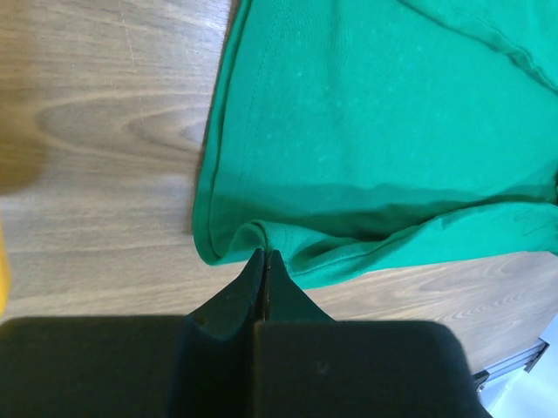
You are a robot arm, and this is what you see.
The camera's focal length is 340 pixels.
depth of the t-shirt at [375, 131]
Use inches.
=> 8.5 inches
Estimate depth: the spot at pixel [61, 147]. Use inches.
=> 5.6 inches
